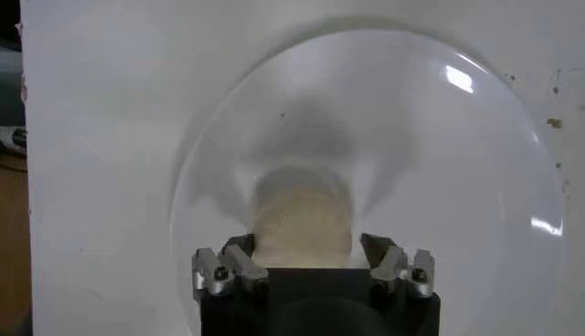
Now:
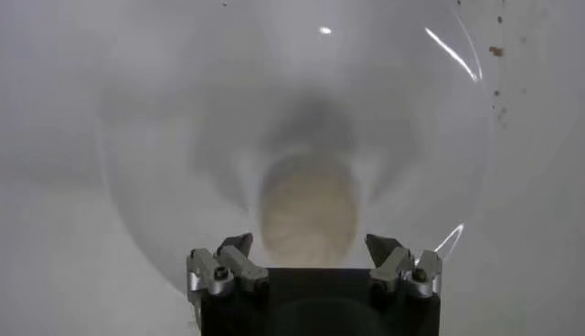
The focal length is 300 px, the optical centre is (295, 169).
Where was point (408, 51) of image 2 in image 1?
[467, 138]
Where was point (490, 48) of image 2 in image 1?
[548, 121]
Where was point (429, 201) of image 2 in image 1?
[497, 283]
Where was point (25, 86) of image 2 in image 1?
[92, 213]
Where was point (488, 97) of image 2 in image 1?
[549, 170]
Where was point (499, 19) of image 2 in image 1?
[555, 90]
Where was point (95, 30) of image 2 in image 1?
[155, 151]
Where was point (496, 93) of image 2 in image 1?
[558, 165]
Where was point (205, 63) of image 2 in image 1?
[265, 172]
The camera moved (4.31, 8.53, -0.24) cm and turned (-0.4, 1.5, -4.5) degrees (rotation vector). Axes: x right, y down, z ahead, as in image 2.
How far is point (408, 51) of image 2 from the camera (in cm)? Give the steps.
In image 1: (467, 138)
Lens distortion: small
Without the rotation = (467, 138) rotated by (0.4, -1.5, 4.5) degrees = (459, 149)
Parallax in y = 149 - 51 = 98 px
Pixels from centre = 149 - 169 = -20 px
Depth = (focal length * move down - pixels from centre * move ahead) / parallax = (300 * 8.53 - (-20) * (-0.24)) / 98 = (2559 - 4.8) / 98 = 2554.2 / 98 = 26.1 cm
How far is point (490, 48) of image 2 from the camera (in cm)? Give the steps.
In image 1: (548, 121)
Lens distortion: small
Without the rotation = (548, 121) rotated by (0.4, -1.5, 4.5) degrees = (538, 139)
Parallax in y = 139 - 48 = 91 px
Pixels from centre = 139 - 169 = -30 px
Depth = (focal length * move down - pixels from centre * move ahead) / parallax = (300 * 8.53 - (-30) * (-0.24)) / 91 = (2559 - 7.2) / 91 = 2551.8 / 91 = 28.0 cm
